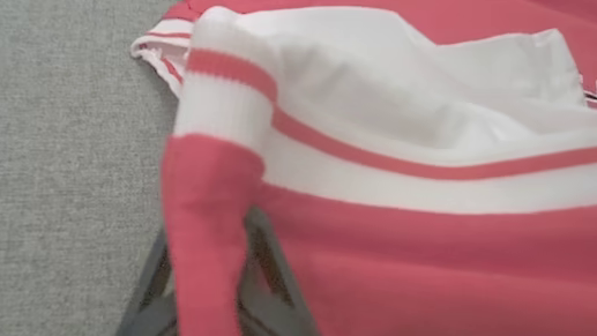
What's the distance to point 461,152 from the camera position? 15.1 cm.
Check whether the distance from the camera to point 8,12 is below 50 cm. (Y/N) Y.
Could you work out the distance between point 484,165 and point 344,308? 5.6 cm.
